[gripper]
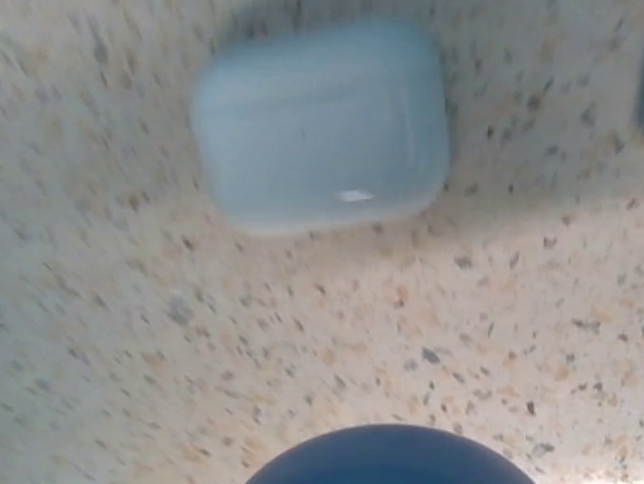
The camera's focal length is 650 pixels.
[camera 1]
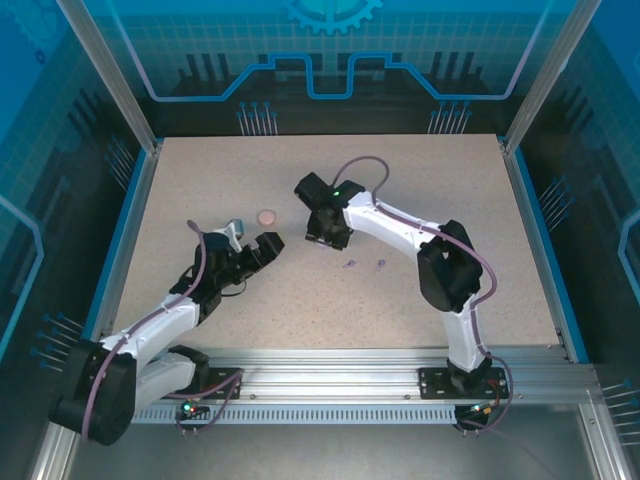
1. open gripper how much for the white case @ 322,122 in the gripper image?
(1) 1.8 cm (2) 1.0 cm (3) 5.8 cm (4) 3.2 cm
(3) 5.8 cm
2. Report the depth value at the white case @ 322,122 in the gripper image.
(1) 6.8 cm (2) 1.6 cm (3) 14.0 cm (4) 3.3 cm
(3) 14.0 cm
